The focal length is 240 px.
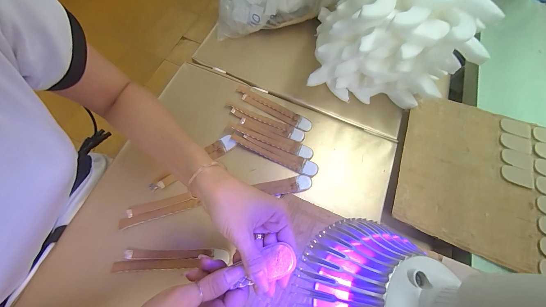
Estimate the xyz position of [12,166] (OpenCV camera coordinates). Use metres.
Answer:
(-0.215, 0.011, 0.196)

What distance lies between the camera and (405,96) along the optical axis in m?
0.446

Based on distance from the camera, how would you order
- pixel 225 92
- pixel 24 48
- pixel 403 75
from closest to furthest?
pixel 24 48
pixel 403 75
pixel 225 92

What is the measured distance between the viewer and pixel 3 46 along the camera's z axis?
0.588 feet

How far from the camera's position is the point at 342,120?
1.511 ft

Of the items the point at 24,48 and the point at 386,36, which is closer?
the point at 24,48

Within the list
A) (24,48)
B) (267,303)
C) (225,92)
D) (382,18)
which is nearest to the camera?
(24,48)

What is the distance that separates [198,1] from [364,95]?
1355 millimetres

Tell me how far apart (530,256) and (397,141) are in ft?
0.810

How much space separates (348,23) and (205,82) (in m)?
0.268

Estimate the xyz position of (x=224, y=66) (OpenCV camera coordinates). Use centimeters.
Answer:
(-9.7, -17.4, 47.3)

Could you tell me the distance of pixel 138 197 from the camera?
1.174 ft

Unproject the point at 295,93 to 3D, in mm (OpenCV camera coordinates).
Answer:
(45, -119, 472)

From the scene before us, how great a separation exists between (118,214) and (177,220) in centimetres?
8.5

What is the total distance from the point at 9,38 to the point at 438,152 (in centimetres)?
55.5

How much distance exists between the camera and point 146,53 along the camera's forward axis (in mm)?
1309

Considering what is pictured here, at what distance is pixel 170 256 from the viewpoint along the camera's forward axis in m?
0.333

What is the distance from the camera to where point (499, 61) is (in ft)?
1.913

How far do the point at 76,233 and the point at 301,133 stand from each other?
1.228ft

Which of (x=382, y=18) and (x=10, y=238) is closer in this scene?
(x=10, y=238)

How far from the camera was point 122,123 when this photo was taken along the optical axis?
325 mm

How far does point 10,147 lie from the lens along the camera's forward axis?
191mm

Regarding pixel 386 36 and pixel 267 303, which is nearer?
pixel 267 303
